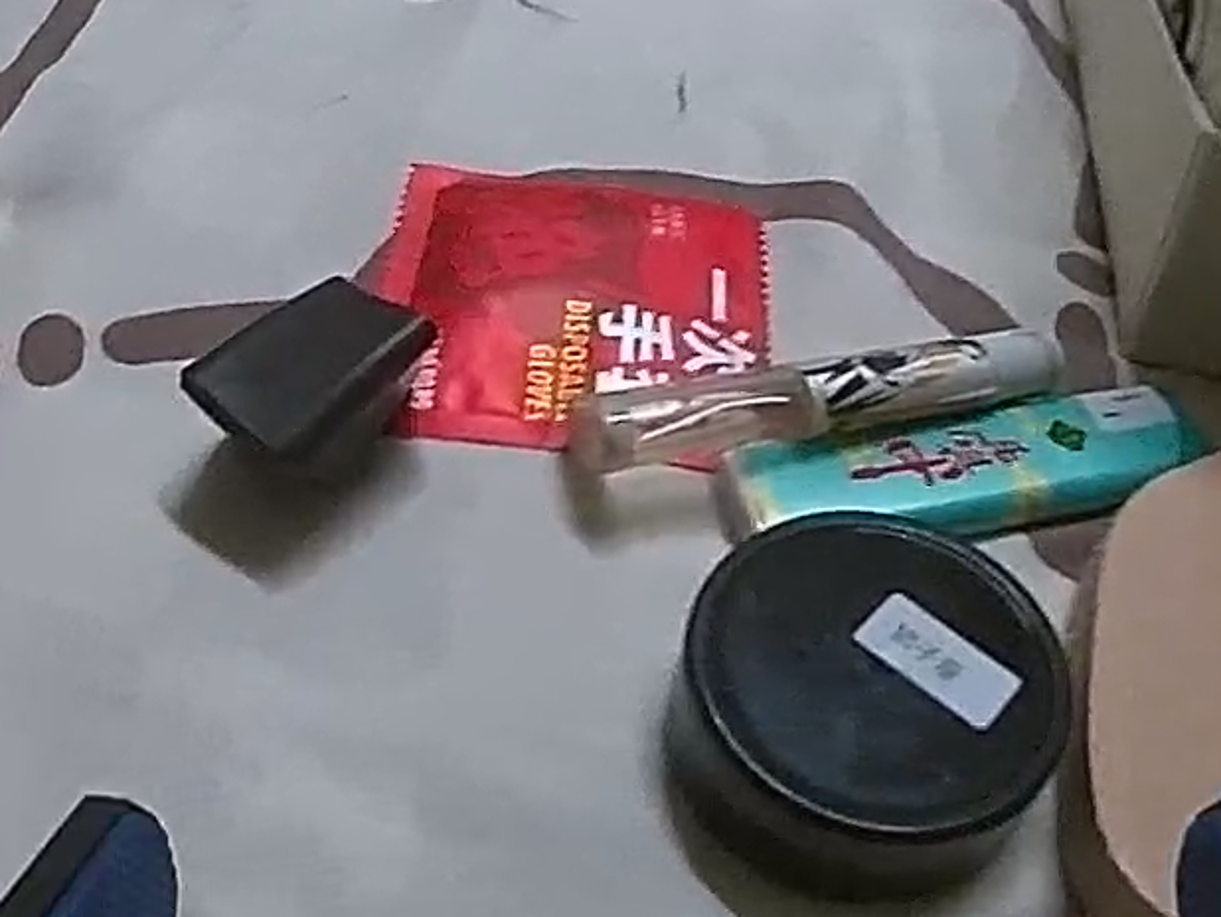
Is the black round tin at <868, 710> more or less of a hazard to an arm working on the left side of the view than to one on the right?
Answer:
Less
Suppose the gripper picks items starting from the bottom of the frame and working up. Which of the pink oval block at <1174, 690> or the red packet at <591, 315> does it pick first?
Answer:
The pink oval block
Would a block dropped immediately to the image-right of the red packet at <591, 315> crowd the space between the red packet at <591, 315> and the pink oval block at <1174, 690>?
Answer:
Yes
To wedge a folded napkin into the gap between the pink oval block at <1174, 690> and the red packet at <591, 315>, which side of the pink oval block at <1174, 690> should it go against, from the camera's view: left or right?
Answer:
Left
